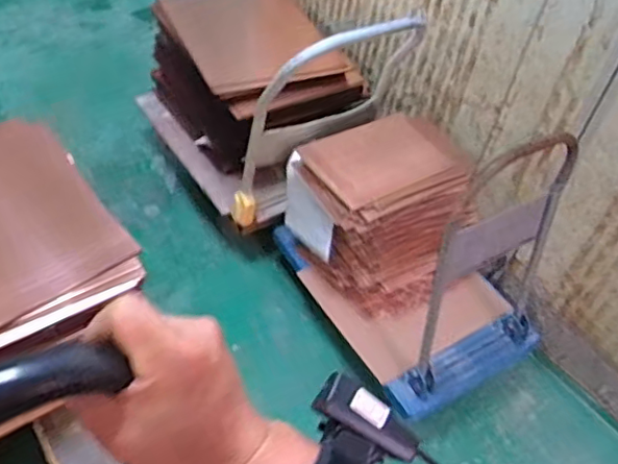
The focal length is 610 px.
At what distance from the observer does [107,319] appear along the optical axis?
0.33 metres

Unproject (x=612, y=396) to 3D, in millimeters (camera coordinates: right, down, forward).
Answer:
(869, 472, 1732)

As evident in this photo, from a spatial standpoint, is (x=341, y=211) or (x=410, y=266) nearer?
(x=341, y=211)

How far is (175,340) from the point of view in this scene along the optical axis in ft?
1.11

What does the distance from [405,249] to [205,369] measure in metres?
1.37

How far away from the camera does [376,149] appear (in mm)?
1569

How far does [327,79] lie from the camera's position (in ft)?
5.76

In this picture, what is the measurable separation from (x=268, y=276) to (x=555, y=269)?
2.834 feet

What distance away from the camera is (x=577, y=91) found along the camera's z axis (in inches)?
56.61

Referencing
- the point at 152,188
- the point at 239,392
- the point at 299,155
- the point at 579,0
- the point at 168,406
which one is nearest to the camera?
the point at 168,406

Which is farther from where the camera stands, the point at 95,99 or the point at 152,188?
the point at 95,99

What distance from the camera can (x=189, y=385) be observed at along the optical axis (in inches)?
13.20

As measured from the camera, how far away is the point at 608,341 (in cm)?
167.9

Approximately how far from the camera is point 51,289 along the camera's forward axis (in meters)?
1.27

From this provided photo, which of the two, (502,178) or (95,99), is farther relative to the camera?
(95,99)

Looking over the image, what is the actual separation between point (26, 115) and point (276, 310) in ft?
4.21

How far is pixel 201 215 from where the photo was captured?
2.08m

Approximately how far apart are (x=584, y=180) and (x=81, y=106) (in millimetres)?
1804

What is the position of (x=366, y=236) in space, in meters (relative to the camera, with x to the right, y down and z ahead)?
(0.146, 0.011, 1.545)

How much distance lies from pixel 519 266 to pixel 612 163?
1.482 ft

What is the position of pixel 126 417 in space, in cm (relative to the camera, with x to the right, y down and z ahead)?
(-9.6, 9.8, 33.5)

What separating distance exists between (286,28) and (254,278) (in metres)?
0.82

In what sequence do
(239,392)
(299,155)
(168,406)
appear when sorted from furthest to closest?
(299,155) → (239,392) → (168,406)
